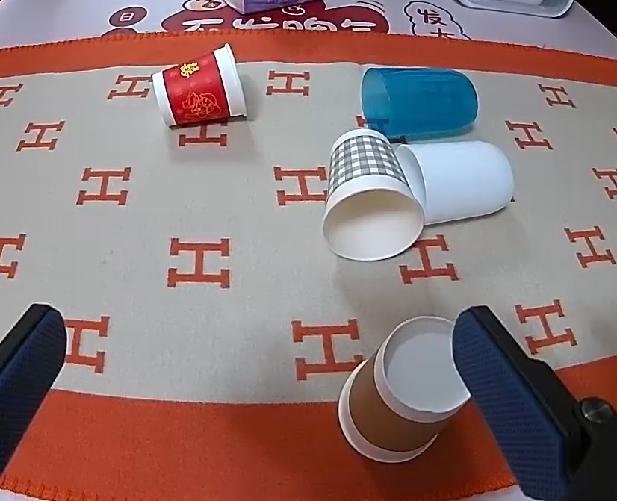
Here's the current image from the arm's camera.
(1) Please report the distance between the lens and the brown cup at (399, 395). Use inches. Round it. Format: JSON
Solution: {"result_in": 8}
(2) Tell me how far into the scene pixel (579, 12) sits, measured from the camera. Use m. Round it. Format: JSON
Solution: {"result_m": 0.70}
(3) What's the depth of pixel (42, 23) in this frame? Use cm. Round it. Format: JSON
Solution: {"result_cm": 54}
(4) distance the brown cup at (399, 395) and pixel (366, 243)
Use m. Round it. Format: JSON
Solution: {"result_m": 0.15}
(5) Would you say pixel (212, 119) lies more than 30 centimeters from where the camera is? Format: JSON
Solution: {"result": true}
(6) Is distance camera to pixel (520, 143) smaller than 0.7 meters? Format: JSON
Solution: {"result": true}
